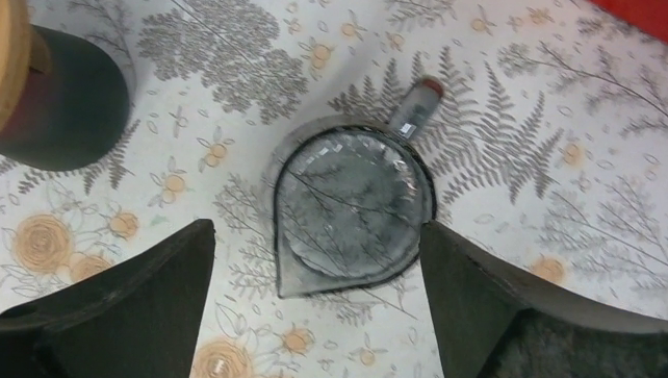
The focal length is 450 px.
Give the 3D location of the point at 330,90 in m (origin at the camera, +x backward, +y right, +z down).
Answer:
(-0.302, -0.003, -0.067)

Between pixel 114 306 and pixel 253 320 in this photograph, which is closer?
pixel 114 306

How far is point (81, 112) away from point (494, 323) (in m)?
0.251

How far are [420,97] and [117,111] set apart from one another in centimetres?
19.3

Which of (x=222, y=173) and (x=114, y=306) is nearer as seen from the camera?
(x=114, y=306)

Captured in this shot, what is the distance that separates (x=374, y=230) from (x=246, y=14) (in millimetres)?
170

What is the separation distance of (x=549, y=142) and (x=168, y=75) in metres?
0.262

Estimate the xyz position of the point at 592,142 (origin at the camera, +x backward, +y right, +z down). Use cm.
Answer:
(-30.8, 17.5, -3.2)

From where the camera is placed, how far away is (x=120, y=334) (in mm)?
81

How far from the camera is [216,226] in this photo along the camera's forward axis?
0.981 ft

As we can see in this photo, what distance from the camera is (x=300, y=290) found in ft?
0.987

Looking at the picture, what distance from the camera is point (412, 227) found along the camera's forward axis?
30.3cm

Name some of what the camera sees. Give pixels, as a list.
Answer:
- small glass jug (352, 207)

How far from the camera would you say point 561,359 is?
0.065 m

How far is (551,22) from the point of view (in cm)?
30.8

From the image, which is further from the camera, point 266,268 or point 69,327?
point 266,268

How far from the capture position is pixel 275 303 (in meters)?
0.300

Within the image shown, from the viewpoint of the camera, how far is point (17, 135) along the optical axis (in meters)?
0.223
